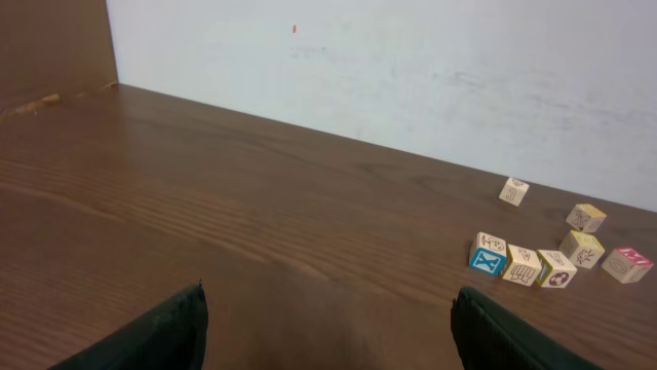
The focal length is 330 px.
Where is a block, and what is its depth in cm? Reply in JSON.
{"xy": [626, 265], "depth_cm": 38.9}
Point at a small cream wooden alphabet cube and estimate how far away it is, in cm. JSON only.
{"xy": [585, 219], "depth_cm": 46.7}
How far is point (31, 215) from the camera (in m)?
0.332
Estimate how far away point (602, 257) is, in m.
0.431
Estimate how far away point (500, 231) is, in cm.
44.3
